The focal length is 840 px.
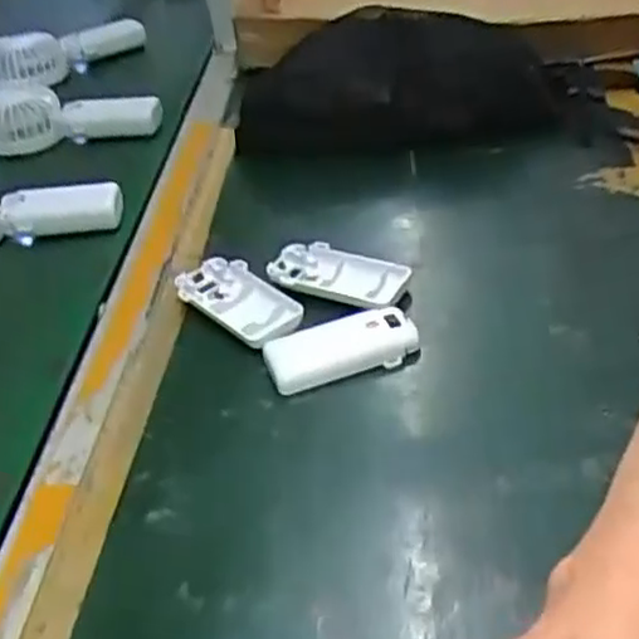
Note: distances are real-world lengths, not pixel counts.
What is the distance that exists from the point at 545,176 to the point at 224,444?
366 millimetres

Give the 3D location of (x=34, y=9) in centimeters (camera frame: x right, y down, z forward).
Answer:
(-41.7, -45.3, 126.2)

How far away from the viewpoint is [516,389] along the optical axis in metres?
0.489

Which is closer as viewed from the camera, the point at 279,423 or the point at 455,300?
the point at 279,423

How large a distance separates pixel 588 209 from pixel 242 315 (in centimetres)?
28.5

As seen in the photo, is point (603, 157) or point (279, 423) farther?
point (603, 157)

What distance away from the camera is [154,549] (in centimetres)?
42.4

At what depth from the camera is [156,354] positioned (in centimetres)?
54.4

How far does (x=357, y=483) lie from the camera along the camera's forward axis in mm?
440

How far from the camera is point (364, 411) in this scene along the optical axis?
19.07 inches

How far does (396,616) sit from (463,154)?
451 mm

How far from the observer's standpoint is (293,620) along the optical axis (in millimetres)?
386

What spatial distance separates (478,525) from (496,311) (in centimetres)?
17.3

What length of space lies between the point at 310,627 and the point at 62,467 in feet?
0.584

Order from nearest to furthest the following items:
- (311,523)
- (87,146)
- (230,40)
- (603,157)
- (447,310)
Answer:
1. (311,523)
2. (447,310)
3. (603,157)
4. (87,146)
5. (230,40)

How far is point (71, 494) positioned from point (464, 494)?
0.209 metres

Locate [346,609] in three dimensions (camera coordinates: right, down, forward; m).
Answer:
(0.013, 0.134, 0.386)

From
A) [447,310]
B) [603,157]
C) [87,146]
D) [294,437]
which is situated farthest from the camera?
[87,146]

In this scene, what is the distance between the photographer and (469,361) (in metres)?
0.511

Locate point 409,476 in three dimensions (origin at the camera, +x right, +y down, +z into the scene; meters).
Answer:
(0.047, 0.082, 0.438)

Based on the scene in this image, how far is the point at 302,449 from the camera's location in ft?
1.522

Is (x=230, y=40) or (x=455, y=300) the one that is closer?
(x=455, y=300)

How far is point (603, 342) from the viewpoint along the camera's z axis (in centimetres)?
52.1
